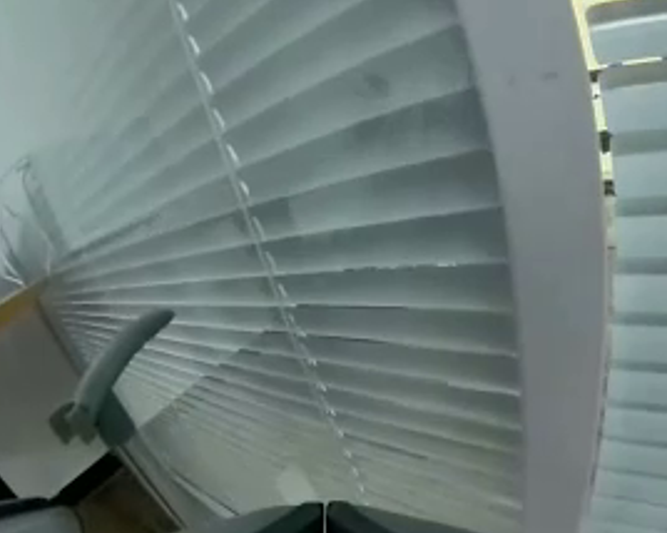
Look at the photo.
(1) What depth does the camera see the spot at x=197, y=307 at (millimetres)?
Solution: 335 millimetres from the camera.
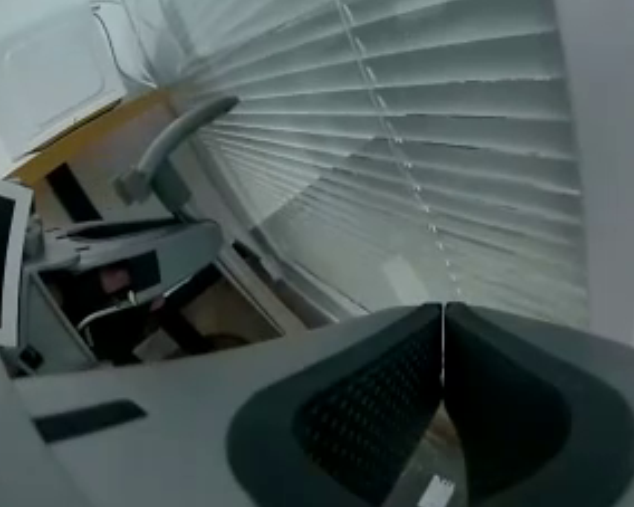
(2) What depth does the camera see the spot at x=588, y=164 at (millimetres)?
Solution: 114 millimetres from the camera.
